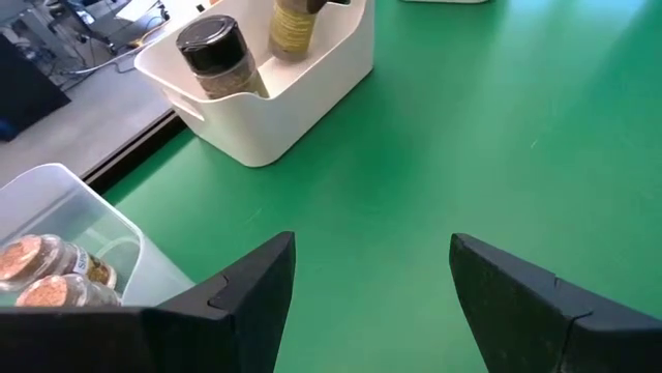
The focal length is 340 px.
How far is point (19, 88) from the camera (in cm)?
209.5
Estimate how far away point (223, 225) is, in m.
0.268
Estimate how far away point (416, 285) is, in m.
0.209
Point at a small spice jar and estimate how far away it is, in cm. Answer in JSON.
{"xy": [212, 47], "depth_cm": 22.5}
